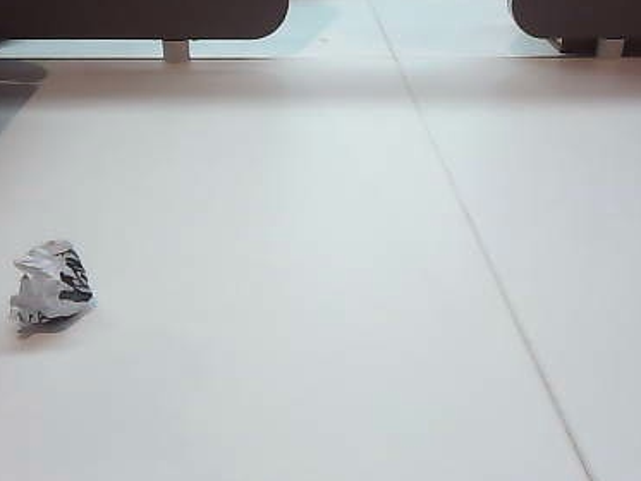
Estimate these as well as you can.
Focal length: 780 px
* **the spot at (198, 277) z-depth:** 0.409m.
* **depth at the spot at (55, 55):** 0.710m.
* **straight-line distance the spot at (198, 277) to the spot at (303, 318):** 0.066m.
* **the spot at (115, 146)/the spot at (303, 318) farther from lens:** The spot at (115, 146).
* **deeper of the spot at (313, 368) and the spot at (506, 207):** The spot at (506, 207).
* **distance camera to the spot at (222, 387):** 0.336m.
* **d(the spot at (115, 146), the spot at (55, 55)):** 0.218m.
